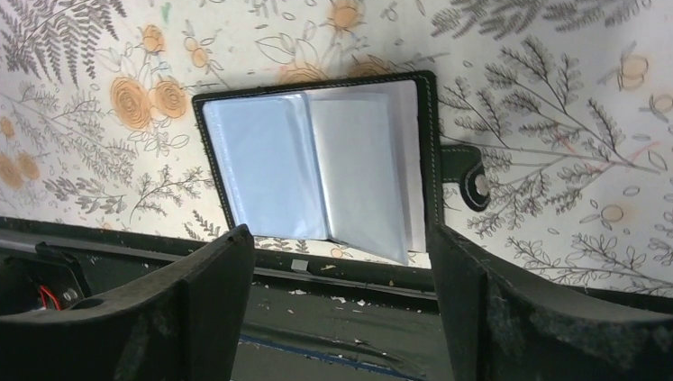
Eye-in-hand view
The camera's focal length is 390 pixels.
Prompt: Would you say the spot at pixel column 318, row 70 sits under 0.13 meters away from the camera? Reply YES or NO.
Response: NO

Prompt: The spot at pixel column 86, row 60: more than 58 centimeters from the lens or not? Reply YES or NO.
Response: NO

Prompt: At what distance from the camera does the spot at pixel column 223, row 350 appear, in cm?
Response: Maybe 11.2 centimeters.

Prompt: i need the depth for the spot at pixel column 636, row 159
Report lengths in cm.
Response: Its depth is about 17.5 centimeters.

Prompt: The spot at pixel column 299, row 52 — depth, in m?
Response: Somewhere near 0.221 meters.

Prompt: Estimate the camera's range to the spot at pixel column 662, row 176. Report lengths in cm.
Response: It's about 17.3 centimeters away.

